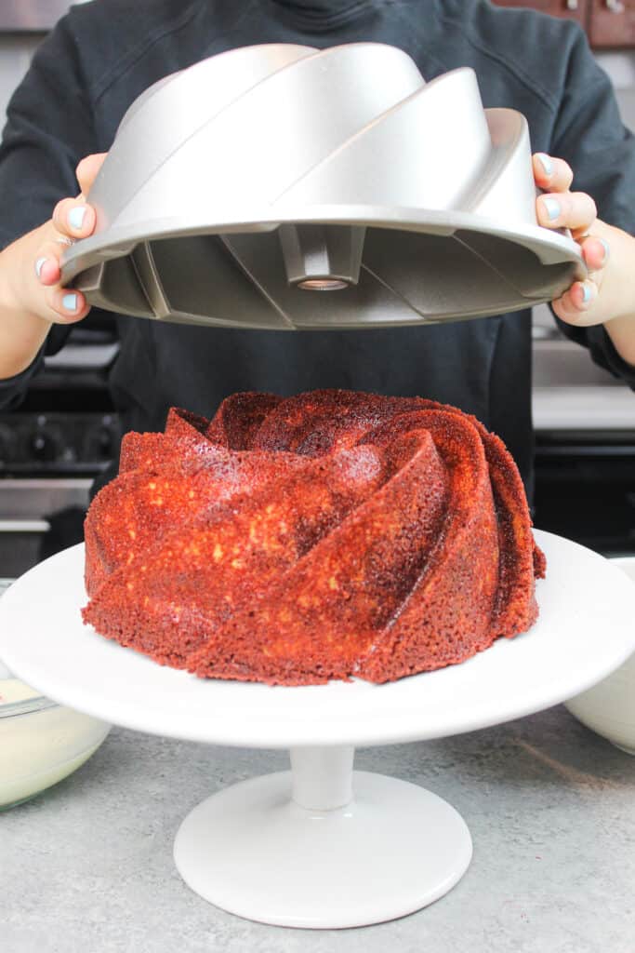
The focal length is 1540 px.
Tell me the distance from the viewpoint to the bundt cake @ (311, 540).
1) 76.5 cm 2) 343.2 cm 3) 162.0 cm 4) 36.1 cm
1

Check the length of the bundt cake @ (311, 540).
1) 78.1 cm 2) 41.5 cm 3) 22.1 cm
3

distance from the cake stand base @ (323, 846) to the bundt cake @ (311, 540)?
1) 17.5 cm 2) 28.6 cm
1

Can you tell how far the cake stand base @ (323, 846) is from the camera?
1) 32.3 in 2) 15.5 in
1

